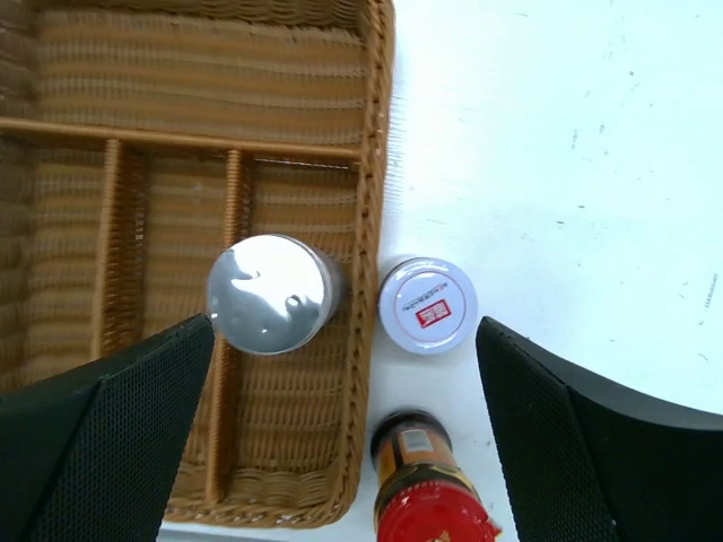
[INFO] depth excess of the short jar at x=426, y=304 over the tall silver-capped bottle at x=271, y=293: 6 centimeters
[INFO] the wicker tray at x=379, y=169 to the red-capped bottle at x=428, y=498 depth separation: 6 centimeters
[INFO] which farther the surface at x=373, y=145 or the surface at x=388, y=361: the surface at x=388, y=361
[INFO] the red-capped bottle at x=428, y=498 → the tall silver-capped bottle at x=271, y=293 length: 14 centimeters
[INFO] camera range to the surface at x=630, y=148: 36 centimeters
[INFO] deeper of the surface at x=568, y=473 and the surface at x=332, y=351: the surface at x=332, y=351
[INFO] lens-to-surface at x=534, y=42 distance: 36 centimeters
